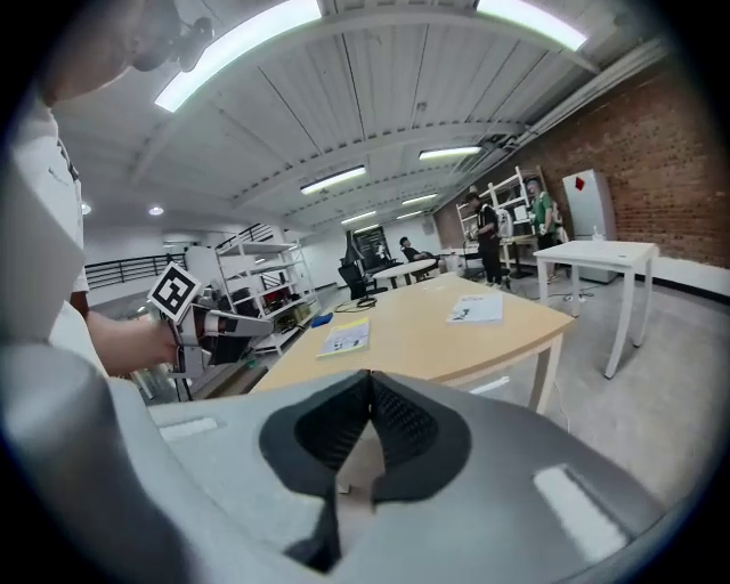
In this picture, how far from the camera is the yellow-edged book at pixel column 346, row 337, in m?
0.665
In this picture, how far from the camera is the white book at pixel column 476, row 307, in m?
0.582
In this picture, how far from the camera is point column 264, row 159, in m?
1.912
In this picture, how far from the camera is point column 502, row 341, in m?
0.362
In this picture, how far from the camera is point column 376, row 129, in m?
2.018
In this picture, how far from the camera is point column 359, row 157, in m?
2.724
